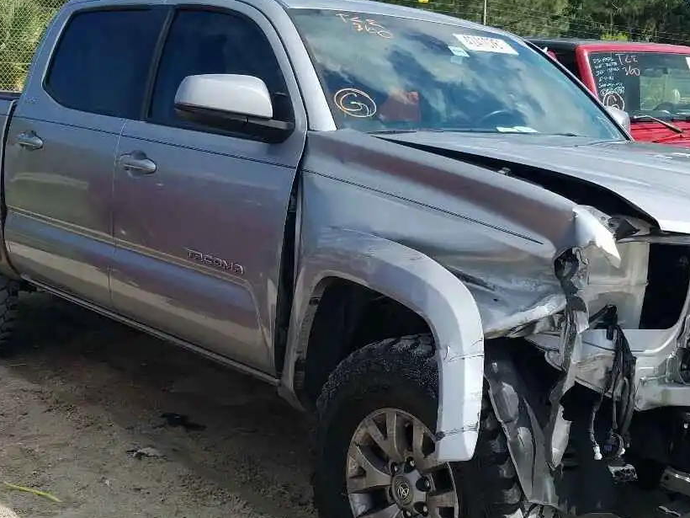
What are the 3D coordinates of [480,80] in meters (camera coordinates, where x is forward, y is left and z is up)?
(4.06, -0.55, 0.72)

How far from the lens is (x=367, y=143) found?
10.9ft

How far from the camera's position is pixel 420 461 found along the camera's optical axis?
9.42 feet

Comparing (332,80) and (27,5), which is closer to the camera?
(332,80)

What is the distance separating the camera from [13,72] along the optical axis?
17090 millimetres

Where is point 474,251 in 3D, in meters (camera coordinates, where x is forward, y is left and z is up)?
(2.84, -0.37, 0.02)

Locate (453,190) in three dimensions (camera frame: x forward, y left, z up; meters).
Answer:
(2.96, -0.32, 0.20)

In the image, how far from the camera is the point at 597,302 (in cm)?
266

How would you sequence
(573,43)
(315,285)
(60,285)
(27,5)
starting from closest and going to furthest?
(315,285)
(60,285)
(573,43)
(27,5)

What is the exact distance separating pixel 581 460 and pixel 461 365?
44cm

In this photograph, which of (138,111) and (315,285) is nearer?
(315,285)

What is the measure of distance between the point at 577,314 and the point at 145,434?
2636mm

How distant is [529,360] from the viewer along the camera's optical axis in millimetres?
2753

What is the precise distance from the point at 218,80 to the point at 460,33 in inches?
50.9

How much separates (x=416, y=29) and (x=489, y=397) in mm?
2002

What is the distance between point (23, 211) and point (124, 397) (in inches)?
40.8

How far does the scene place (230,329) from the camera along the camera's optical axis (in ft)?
12.2

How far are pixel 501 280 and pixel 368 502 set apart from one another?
84 cm

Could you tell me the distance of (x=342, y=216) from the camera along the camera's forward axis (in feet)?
10.7

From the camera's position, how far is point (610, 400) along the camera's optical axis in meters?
2.60

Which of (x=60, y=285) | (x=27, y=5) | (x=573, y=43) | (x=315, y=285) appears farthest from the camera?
(x=27, y=5)

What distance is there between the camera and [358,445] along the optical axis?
306 cm
